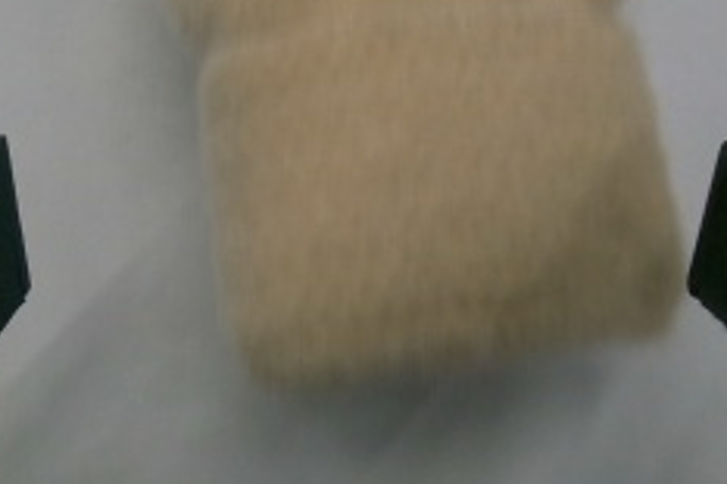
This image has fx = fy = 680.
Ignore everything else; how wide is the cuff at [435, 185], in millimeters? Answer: 67 millimeters
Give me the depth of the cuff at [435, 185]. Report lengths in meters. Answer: 0.093 meters
